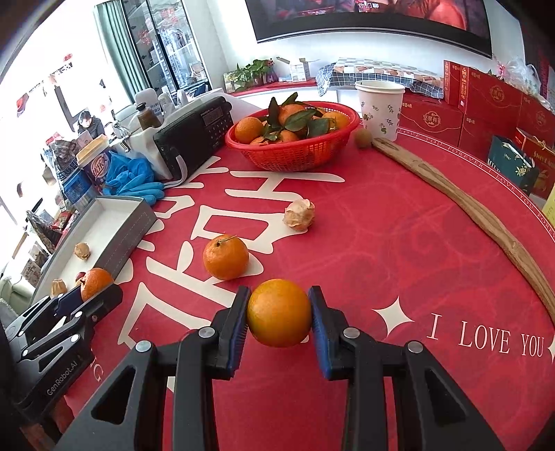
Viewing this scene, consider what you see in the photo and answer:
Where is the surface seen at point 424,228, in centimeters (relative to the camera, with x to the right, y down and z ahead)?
(12.5, -0.8, 15.5)

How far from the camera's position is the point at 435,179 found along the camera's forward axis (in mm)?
180

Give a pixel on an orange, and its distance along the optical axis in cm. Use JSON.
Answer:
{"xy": [279, 312], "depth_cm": 9.3}

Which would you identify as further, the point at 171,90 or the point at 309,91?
the point at 171,90

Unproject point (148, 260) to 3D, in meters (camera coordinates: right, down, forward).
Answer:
(-0.143, 0.025, 0.202)

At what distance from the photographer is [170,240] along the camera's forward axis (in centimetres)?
21.3

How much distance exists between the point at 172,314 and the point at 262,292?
0.338 feet

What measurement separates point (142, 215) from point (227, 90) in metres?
1.95

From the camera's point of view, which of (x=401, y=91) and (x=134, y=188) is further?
(x=134, y=188)

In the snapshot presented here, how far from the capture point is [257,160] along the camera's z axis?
228 mm

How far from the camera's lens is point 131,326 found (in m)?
0.15

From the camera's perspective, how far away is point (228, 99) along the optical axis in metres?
0.34

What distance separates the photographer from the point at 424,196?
17.8 cm

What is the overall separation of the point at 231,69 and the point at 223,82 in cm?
15.8

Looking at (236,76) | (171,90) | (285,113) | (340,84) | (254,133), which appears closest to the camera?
(285,113)

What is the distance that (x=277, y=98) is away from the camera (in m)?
1.39

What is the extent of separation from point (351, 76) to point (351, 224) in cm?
135.3

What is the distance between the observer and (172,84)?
5.409 ft
